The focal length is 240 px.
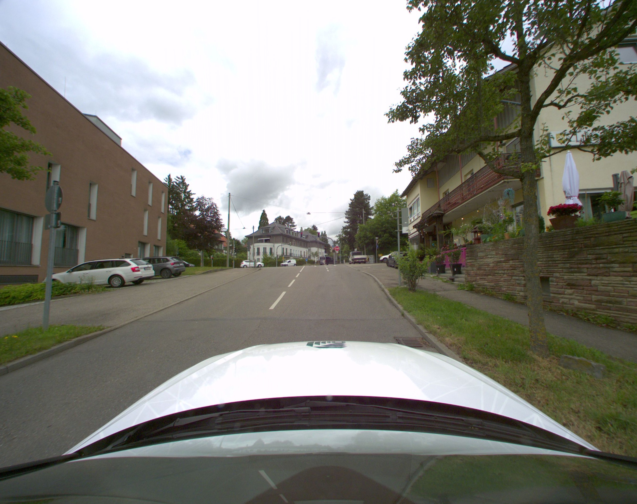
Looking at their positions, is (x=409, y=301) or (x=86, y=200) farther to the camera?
(x=86, y=200)

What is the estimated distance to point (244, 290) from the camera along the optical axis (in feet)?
35.5

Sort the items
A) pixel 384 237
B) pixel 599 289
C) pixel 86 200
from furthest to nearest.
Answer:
pixel 384 237 > pixel 86 200 > pixel 599 289

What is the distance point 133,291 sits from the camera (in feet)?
35.5

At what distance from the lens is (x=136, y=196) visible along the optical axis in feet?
72.4

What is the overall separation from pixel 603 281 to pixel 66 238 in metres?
25.9

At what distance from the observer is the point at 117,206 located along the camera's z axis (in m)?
19.2

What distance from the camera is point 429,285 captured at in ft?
34.4

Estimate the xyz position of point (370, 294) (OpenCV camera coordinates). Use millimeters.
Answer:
(1778, 1604, 8819)

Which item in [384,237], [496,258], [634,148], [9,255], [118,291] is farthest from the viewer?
[384,237]

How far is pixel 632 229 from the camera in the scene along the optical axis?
4453mm

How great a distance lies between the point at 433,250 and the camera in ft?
49.2

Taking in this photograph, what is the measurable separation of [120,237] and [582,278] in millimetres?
26641

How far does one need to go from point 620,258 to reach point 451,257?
716 centimetres

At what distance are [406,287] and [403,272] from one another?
30.9 inches

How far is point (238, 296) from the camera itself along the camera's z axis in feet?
29.7

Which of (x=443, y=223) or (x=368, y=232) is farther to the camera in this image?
(x=368, y=232)

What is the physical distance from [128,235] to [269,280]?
15.2 meters

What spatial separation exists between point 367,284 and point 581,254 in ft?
24.4

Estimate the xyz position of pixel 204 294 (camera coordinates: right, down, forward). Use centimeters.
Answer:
(-500, 183, 1006)

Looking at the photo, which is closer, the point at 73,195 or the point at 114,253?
the point at 73,195

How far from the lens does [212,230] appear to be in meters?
26.2

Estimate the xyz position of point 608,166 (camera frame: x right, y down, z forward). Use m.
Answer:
(10.65, -3.09, 8.89)
